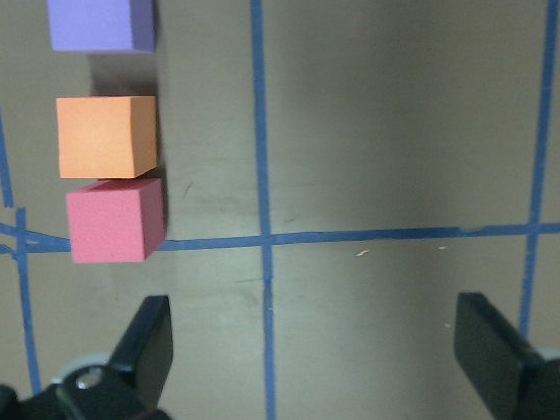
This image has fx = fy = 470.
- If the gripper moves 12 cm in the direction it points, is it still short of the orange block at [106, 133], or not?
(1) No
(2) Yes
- 2
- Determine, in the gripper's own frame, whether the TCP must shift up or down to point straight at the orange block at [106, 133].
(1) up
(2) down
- 1
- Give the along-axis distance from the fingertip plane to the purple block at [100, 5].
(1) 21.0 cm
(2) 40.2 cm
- 1
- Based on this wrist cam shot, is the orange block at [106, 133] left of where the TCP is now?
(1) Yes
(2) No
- 1
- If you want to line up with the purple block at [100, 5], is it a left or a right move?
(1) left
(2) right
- 1
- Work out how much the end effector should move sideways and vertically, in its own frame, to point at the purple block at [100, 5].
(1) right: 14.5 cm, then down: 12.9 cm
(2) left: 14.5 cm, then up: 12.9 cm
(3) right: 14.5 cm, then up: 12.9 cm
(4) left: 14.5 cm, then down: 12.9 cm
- 2
